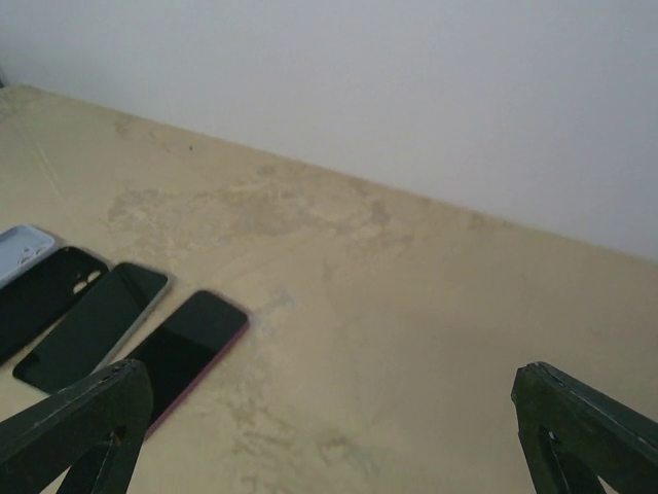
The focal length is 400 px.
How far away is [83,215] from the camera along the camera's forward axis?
0.51 m

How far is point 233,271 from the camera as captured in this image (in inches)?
17.49

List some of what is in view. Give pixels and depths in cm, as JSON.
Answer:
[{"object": "maroon case", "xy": [184, 350], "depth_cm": 36.6}, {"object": "empty black case", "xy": [41, 298], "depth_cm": 40.8}, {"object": "empty lavender case", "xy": [23, 249], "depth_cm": 46.3}]

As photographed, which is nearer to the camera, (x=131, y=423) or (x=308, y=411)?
(x=131, y=423)

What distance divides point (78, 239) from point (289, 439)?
0.35 metres

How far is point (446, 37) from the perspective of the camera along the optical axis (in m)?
0.40

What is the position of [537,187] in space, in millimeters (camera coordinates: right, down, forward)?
(242, -66, 465)

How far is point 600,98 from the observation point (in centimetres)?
37.8

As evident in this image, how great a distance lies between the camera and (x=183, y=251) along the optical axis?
465 millimetres

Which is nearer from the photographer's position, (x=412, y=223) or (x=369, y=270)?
(x=369, y=270)

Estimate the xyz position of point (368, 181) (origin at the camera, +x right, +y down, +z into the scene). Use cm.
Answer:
(5.5, -8.7, 55.9)

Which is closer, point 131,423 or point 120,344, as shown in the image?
point 131,423

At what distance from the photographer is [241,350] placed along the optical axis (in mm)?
377

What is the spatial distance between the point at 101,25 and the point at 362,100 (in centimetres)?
41.6

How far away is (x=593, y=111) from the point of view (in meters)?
0.39

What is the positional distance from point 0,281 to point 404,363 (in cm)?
42.1

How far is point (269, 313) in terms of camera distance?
15.99 inches

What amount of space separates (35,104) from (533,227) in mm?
842
